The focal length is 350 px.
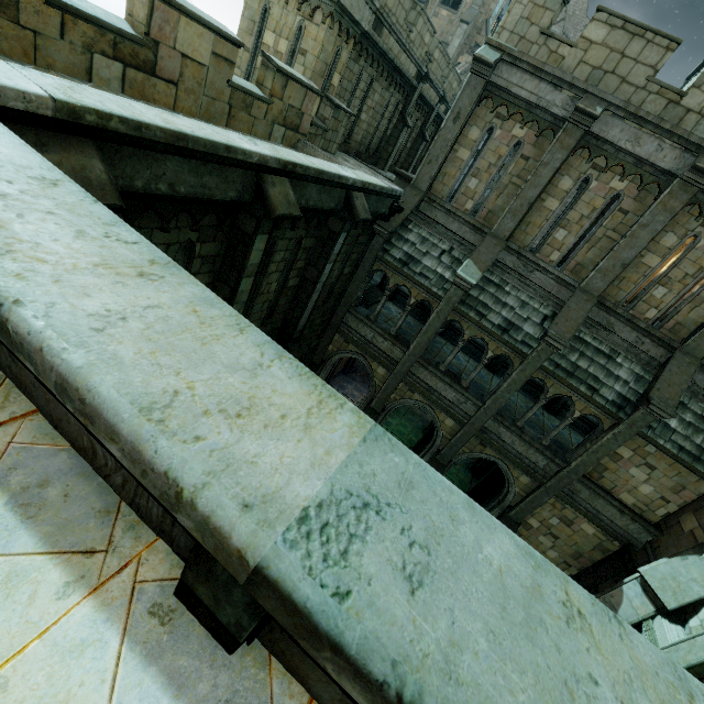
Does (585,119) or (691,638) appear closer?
(691,638)

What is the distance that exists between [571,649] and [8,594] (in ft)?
6.05

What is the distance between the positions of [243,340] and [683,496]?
563 inches

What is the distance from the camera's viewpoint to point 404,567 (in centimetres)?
113

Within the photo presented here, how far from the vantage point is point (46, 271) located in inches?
56.3

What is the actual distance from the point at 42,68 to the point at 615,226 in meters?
13.5

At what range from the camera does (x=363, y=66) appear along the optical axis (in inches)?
537

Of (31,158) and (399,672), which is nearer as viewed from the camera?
(399,672)

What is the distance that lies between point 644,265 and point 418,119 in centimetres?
1527

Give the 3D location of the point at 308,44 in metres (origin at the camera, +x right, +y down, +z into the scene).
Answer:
(-1.43, -10.15, 11.62)

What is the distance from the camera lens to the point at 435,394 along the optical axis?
1297cm

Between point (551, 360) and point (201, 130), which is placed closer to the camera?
point (201, 130)

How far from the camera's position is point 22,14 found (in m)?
5.23

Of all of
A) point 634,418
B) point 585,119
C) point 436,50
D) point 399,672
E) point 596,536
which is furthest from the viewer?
point 436,50

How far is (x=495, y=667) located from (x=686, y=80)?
135 ft

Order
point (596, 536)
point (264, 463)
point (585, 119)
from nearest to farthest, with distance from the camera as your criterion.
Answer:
point (264, 463), point (585, 119), point (596, 536)

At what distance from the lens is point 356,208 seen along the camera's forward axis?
27.8ft

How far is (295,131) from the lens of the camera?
11188 millimetres

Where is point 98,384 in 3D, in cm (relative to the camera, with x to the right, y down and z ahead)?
(-83, 11, 115)

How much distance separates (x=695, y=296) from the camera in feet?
32.5

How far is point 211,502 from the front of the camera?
3.36 ft

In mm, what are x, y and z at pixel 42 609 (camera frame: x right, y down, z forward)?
(-994, 828, 1130)

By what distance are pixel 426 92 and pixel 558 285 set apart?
13.8 metres
